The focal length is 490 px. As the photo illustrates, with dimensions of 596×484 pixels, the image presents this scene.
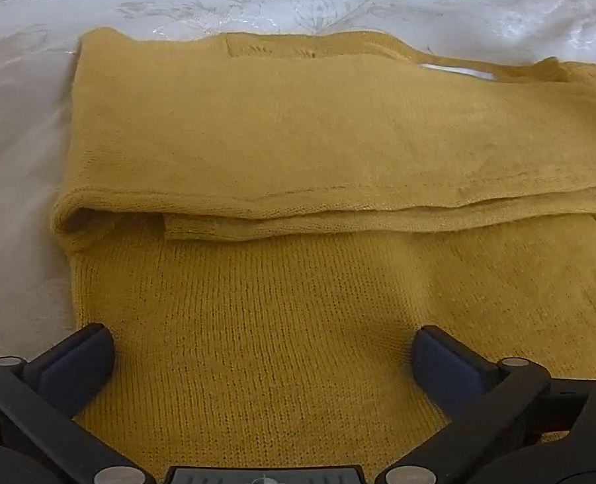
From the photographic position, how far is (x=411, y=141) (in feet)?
0.62

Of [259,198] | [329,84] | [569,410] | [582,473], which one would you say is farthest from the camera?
[329,84]

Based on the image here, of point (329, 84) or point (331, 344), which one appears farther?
point (329, 84)

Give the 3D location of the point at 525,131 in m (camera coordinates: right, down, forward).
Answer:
(0.106, -0.050, 0.206)

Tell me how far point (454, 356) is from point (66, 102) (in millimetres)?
199

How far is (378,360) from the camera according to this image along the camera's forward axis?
4.83 inches

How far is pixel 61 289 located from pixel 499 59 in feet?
0.94

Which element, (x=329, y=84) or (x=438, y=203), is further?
(x=329, y=84)

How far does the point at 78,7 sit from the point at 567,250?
0.35 m

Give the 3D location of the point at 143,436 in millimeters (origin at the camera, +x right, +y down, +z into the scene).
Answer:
(-35, 46, 105)

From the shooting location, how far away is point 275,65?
230mm

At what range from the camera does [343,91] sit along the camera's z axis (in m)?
0.21

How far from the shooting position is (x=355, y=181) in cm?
16.6

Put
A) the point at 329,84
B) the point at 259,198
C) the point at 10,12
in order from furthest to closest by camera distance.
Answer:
the point at 10,12
the point at 329,84
the point at 259,198

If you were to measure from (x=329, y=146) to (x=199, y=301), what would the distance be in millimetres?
80

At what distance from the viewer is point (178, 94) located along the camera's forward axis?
199mm

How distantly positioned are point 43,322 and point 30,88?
0.15 meters

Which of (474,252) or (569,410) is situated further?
(474,252)

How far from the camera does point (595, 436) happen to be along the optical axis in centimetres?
6.5

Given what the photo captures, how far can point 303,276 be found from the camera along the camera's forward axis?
14.0cm

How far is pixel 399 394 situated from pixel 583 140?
0.17 metres

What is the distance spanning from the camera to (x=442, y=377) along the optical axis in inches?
4.21

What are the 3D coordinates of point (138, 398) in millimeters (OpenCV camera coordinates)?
(-38, 39, 111)
